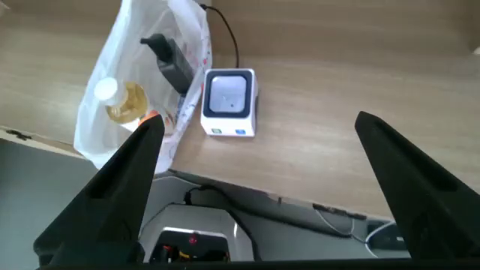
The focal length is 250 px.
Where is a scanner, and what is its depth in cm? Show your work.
Position in the image: (228, 101)
Edge pixels: (227, 136), (231, 69)
Size in pixels = sqrt((231 - 227)^2 + (136 - 69)^2) = 67 px
Actual size: about 12.3 cm
Distance = focal length * actual size / size in pixels = 250 * 12.3 / 67 = 45.9 cm
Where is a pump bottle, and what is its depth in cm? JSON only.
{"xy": [172, 61], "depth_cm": 43.8}
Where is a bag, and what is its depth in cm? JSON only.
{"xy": [123, 45], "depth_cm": 42.5}
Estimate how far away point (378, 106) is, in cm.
45.4
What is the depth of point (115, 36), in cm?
42.7
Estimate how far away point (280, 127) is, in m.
0.470
